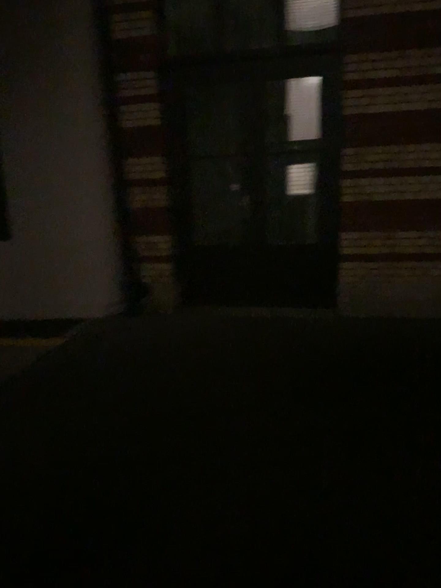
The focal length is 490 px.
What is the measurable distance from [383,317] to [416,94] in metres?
1.99

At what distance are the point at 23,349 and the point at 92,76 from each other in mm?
2625

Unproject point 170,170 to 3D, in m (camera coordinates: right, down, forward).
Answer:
(-0.50, -1.19, 4.97)

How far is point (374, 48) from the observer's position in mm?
4258

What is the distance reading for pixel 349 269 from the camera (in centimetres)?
472

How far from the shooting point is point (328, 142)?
4.70 m

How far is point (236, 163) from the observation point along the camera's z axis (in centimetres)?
498

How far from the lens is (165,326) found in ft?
15.4

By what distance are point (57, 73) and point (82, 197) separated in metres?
1.17

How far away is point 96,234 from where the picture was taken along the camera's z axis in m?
5.00

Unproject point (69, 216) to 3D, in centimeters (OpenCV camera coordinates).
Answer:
(-151, -72, 493)

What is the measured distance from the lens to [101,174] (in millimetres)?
4895

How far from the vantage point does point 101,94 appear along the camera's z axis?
4.71m

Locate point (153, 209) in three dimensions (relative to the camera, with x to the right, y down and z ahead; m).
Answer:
(-0.67, -0.80, 4.99)

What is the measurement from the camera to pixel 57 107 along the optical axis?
186 inches

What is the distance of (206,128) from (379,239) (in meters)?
2.02
